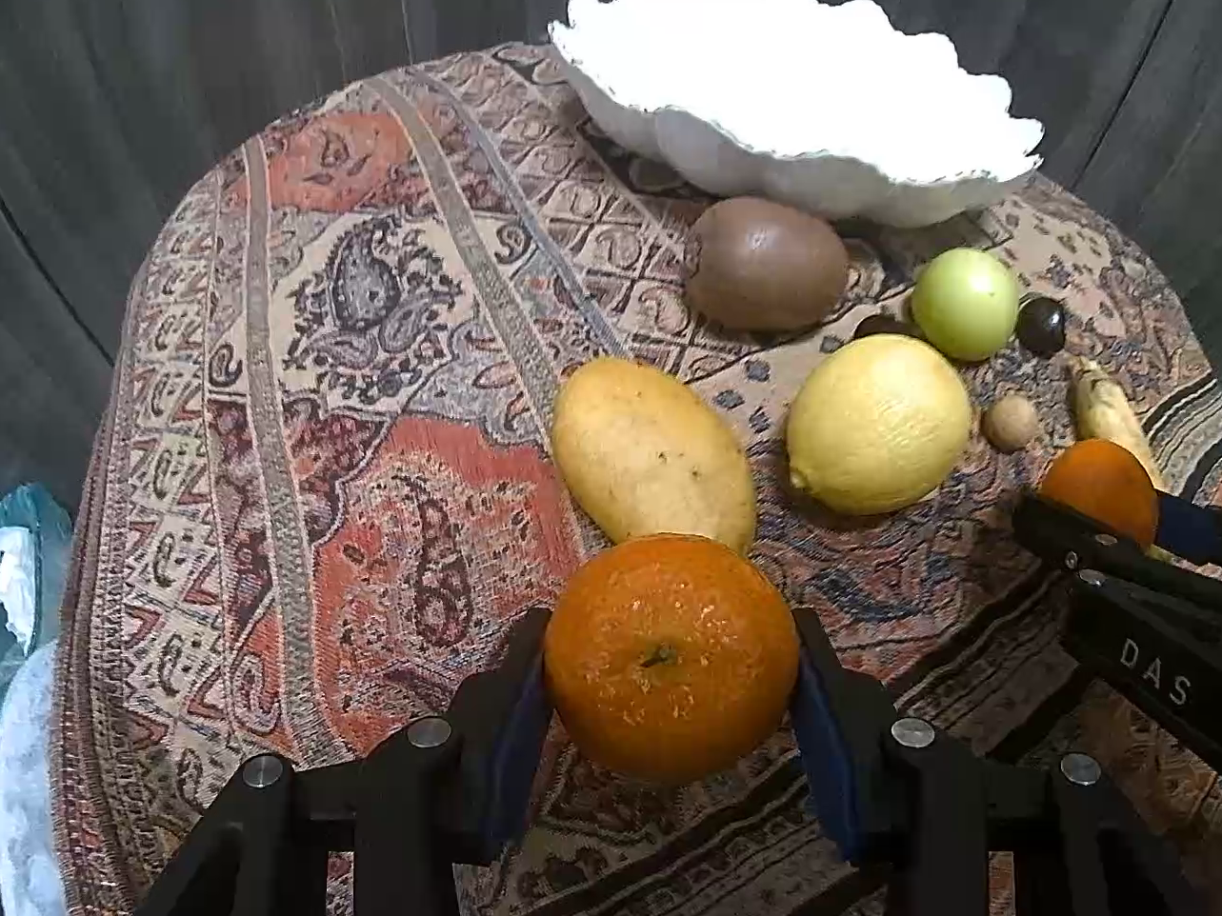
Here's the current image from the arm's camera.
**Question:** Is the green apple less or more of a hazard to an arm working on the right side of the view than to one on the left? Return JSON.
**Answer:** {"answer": "more"}

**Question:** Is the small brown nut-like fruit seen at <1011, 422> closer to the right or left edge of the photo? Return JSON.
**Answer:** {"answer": "right"}

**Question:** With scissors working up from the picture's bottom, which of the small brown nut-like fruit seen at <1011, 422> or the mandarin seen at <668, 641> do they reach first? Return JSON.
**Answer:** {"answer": "the mandarin"}

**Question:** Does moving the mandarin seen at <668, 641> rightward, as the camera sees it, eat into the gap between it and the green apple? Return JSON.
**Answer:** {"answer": "yes"}

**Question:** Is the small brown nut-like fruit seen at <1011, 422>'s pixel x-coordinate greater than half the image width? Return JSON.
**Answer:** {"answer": "yes"}

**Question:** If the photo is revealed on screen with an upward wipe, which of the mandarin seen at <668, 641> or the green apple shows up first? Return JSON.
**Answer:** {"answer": "the mandarin"}

